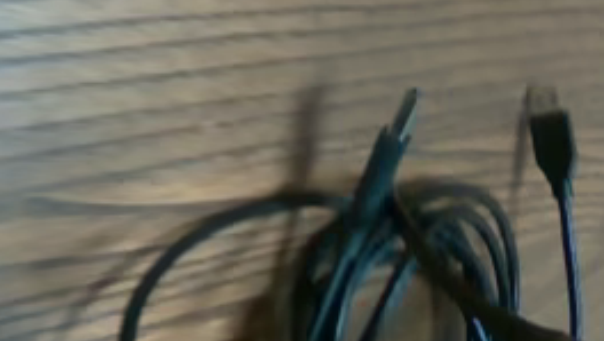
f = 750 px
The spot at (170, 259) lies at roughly 7.6 inches from the camera.
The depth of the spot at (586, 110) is 13.8 inches.
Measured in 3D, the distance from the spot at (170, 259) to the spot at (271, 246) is 1.4 inches.
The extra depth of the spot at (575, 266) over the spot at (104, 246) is 7.0 inches.
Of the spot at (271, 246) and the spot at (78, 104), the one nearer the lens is the spot at (78, 104).
